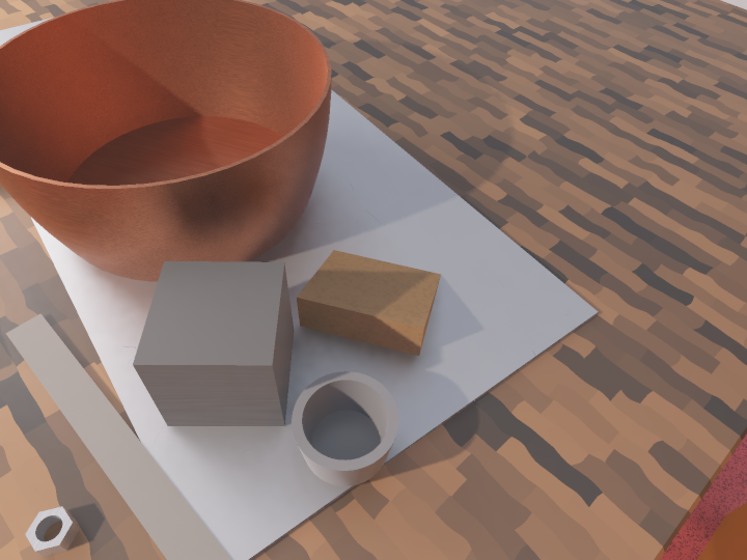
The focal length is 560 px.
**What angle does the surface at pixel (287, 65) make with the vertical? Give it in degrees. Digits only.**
8

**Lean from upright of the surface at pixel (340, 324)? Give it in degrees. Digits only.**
0

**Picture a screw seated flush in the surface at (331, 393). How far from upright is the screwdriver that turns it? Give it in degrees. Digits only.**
83

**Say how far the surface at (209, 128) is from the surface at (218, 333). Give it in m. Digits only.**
0.23

